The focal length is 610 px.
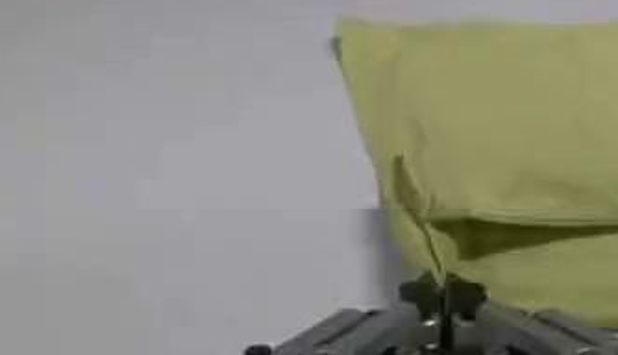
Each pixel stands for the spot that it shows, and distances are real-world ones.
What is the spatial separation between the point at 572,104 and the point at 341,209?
0.156m

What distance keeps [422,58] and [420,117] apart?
80mm

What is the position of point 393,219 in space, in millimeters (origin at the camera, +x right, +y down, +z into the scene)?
(36, 17, 256)

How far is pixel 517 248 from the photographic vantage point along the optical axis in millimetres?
236

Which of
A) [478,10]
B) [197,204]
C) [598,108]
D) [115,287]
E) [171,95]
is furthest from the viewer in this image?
[478,10]

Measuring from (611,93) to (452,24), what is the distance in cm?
14.4

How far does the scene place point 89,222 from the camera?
0.279 metres

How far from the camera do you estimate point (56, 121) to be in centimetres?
35.5

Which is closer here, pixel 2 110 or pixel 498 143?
pixel 498 143

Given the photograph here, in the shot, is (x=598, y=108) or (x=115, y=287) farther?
(x=598, y=108)

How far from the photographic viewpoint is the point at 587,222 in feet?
0.810

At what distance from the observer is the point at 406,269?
241 mm

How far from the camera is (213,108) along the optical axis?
14.18 inches

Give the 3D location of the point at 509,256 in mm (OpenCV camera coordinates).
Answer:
(79, 31, 232)

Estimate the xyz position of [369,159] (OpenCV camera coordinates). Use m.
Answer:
(0.031, -0.009, 0.307)

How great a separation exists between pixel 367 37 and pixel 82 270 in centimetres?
25.0

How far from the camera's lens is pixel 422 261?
23.0 cm

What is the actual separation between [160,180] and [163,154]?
0.074 ft

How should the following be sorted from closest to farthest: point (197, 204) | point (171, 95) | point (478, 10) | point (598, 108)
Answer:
point (197, 204), point (598, 108), point (171, 95), point (478, 10)

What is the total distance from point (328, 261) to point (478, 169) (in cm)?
8.7

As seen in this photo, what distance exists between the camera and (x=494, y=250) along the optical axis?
0.236m

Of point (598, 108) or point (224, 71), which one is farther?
point (224, 71)

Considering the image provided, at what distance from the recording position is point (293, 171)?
303 mm
